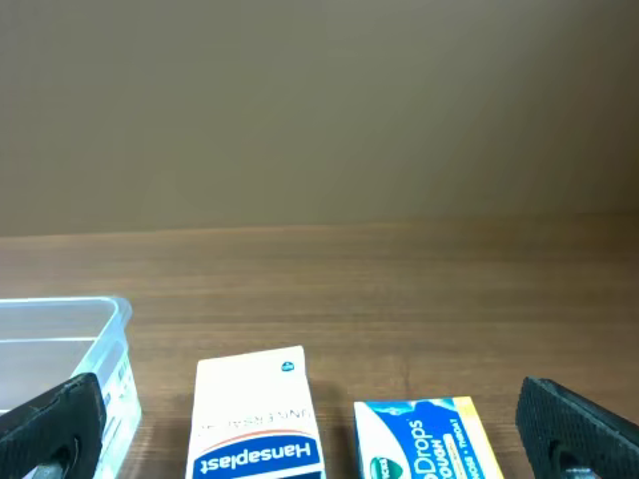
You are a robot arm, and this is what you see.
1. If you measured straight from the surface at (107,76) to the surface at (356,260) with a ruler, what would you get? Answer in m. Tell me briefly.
About 0.394 m apart.
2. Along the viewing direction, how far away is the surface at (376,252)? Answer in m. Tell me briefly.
Close to 0.555 m.
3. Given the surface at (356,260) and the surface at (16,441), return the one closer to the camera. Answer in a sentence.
That would be the surface at (16,441).
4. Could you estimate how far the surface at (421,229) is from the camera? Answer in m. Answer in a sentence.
I'd say 0.613 m.
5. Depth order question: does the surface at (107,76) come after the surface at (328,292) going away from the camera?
Yes
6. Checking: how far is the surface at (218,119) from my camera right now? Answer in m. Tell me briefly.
Close to 0.574 m.
